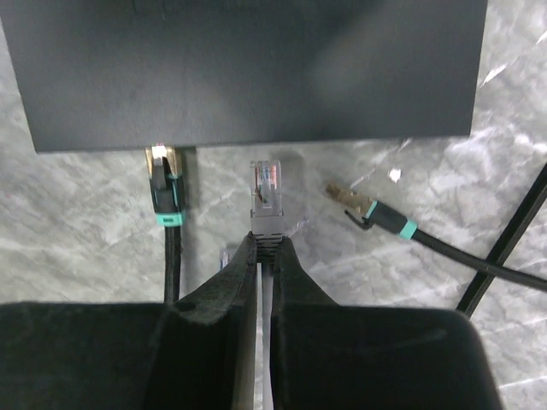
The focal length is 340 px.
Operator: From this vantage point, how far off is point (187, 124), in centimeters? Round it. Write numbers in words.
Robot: twelve centimetres
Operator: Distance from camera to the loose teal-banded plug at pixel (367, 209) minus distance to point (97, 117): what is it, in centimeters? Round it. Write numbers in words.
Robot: two centimetres
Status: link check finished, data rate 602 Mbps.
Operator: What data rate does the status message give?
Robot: The status message gives a data rate of 602 Mbps.
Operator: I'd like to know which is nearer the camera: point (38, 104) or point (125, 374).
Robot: point (125, 374)
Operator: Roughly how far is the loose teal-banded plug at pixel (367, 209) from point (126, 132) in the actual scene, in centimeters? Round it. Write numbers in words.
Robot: ten centimetres
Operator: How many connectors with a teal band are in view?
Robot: Two
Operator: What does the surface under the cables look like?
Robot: Grey and white marbled
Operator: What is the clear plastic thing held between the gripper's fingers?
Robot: It is a clear network cable plug.
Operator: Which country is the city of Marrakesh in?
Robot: Morocco
